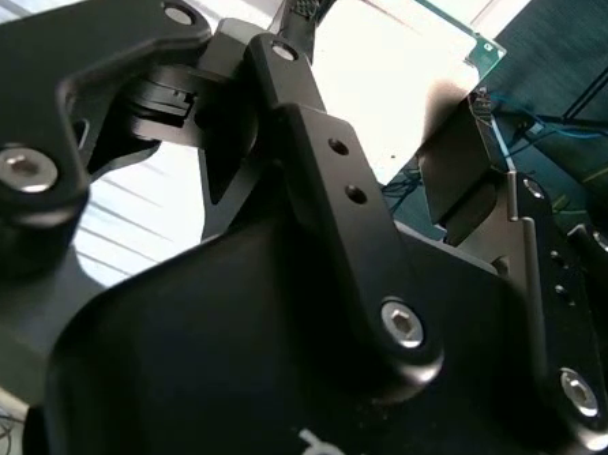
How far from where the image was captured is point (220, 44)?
0.389 ft

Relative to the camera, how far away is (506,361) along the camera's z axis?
0.085 meters

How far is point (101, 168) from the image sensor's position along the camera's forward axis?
4.26 inches

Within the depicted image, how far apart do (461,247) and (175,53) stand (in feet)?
0.254

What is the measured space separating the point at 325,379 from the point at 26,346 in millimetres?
35

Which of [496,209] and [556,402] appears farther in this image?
[496,209]

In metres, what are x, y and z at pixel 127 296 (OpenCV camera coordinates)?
(-0.021, 0.008, 0.065)

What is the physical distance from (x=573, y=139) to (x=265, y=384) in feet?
4.624

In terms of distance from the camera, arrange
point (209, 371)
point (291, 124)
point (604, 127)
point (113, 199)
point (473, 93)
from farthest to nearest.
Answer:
1. point (604, 127)
2. point (113, 199)
3. point (473, 93)
4. point (291, 124)
5. point (209, 371)

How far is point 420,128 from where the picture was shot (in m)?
0.162

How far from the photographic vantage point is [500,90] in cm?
119.6

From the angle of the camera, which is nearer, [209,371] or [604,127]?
[209,371]

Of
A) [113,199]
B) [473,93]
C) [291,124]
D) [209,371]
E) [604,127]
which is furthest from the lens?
[604,127]

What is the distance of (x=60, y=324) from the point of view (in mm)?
66

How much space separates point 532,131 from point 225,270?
1.323 m

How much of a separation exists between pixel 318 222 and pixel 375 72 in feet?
0.259

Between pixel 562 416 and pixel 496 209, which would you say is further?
pixel 496 209

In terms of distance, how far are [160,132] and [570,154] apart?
1.404 metres

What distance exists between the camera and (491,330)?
3.51 inches

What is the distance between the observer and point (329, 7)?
13.3 cm

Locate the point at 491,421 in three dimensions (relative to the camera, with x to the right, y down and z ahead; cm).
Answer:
(2.6, 2.7, 7.6)

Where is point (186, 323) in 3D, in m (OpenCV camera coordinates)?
(-0.014, 0.011, 0.066)

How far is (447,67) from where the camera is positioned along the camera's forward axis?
0.147 meters
